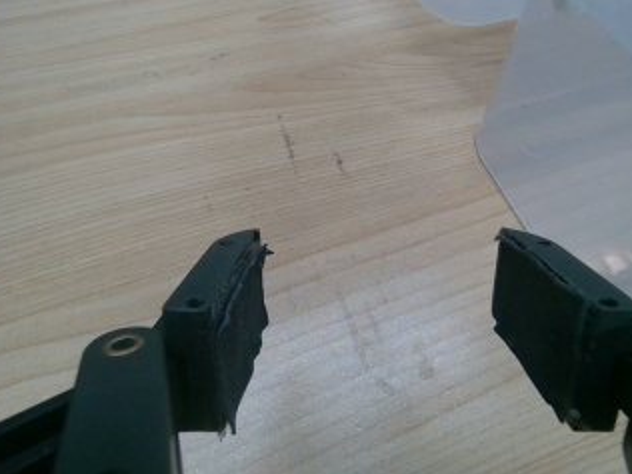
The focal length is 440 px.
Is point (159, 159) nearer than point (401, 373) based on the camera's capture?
No

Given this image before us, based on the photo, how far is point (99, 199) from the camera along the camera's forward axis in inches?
7.89

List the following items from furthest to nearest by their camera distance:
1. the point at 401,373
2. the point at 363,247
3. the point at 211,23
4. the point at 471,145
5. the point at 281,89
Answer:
the point at 211,23
the point at 281,89
the point at 471,145
the point at 363,247
the point at 401,373

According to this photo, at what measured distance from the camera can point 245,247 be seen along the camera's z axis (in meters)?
0.092

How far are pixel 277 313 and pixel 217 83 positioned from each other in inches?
5.30

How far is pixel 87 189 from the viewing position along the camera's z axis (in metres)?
0.203

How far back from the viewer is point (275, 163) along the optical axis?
208 mm

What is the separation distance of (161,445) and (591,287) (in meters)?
0.071

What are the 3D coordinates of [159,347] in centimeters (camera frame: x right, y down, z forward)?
(-2.4, 1.7, 6.7)

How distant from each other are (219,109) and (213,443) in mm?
157

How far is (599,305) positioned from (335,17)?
0.244 meters

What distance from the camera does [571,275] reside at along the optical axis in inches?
3.03

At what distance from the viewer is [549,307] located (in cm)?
7.9

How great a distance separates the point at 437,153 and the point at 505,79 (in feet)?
0.151

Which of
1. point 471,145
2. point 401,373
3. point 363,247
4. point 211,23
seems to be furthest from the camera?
point 211,23

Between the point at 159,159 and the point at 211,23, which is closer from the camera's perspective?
the point at 159,159

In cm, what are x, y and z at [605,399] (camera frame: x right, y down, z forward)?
(5.0, 2.8, 7.2)

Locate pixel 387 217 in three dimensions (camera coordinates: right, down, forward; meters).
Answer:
(0.032, -0.009, 0.191)

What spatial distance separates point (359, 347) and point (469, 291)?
0.166 feet

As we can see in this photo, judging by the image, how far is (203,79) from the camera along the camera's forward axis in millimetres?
237

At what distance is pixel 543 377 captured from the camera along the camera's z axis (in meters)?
0.083

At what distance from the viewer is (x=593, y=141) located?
139 mm

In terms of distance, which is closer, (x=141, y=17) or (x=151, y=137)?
(x=151, y=137)
